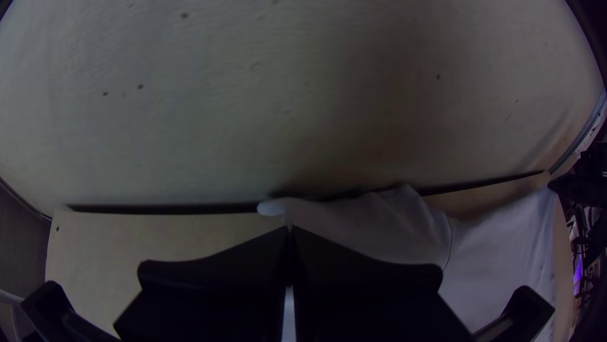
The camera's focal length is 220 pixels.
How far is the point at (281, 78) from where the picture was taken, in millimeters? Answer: 119 millimeters
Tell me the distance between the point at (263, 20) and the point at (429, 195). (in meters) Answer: 0.280 meters
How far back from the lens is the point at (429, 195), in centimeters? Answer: 25.2 centimeters
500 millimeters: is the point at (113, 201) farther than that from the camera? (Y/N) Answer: N
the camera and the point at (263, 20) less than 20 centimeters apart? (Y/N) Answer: Y
